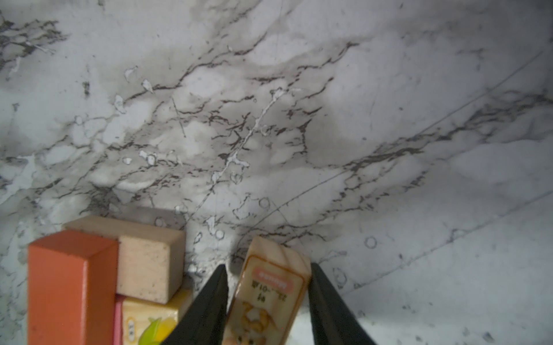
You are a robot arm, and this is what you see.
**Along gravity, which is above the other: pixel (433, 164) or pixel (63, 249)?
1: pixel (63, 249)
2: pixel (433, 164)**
1

